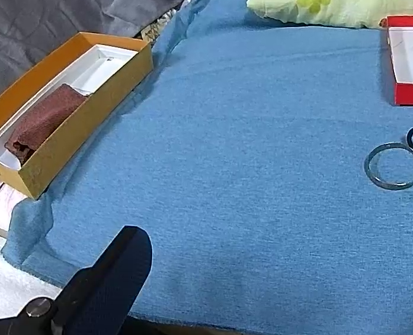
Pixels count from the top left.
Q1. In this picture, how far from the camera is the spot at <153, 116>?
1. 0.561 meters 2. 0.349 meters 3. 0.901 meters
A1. 1.

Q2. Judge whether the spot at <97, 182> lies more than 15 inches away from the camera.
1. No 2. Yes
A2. 2.

